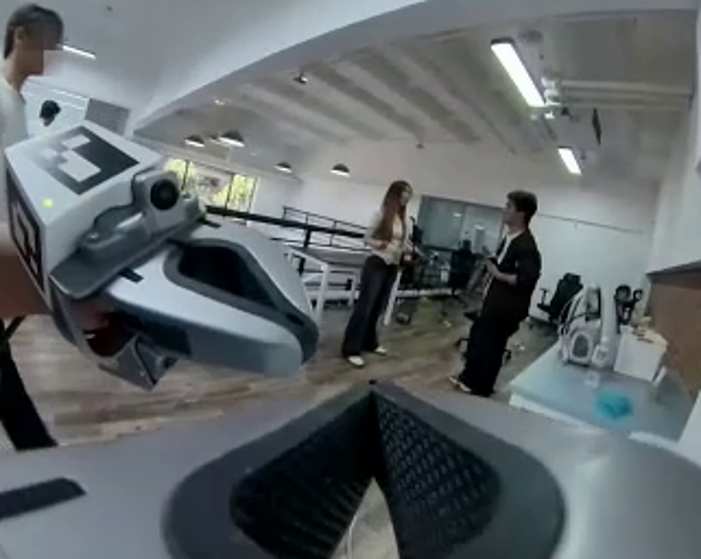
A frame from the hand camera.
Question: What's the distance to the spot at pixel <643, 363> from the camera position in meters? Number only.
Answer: 1.29

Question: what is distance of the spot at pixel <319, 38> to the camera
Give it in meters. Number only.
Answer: 1.40

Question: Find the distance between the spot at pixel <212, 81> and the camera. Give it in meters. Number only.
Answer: 2.41

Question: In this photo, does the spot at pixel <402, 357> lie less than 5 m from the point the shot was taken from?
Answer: yes

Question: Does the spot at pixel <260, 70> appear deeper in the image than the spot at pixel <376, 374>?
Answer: no

